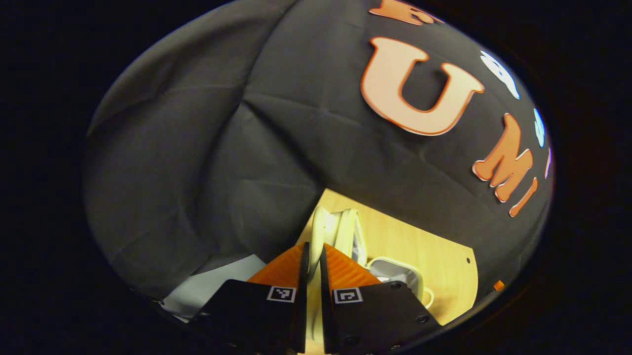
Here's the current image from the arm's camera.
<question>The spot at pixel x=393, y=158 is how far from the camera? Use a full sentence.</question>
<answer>The camera is separated from the spot at pixel x=393, y=158 by 0.465 m.</answer>
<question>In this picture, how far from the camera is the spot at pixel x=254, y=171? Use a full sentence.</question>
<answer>Along the camera's viewing axis, the spot at pixel x=254, y=171 is 0.598 m out.</answer>
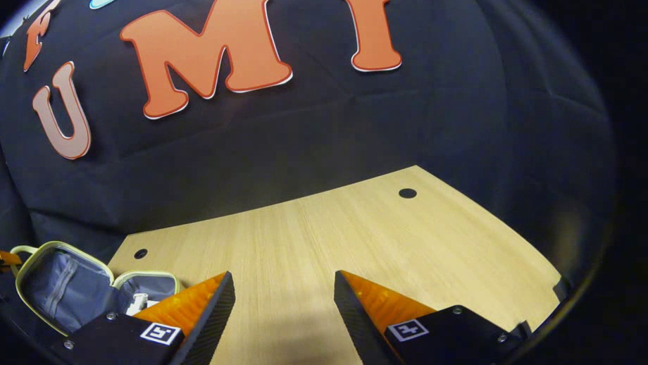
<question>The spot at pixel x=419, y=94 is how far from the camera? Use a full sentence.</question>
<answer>The camera is separated from the spot at pixel x=419, y=94 by 0.542 m.</answer>
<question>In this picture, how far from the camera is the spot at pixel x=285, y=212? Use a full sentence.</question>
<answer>Along the camera's viewing axis, the spot at pixel x=285, y=212 is 0.618 m out.</answer>
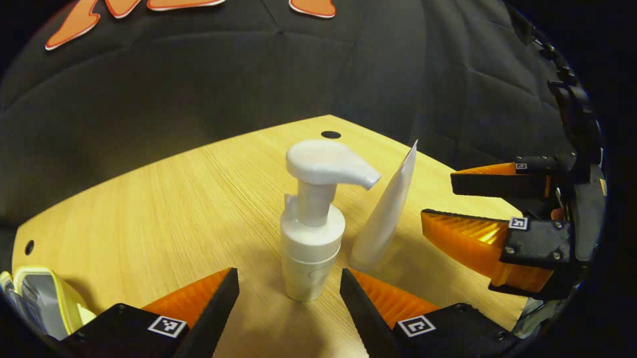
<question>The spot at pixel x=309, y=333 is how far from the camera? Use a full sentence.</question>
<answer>The camera is separated from the spot at pixel x=309, y=333 by 0.158 m.</answer>
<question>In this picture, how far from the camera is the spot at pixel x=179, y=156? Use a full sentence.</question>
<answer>Along the camera's viewing axis, the spot at pixel x=179, y=156 is 0.393 m out.</answer>
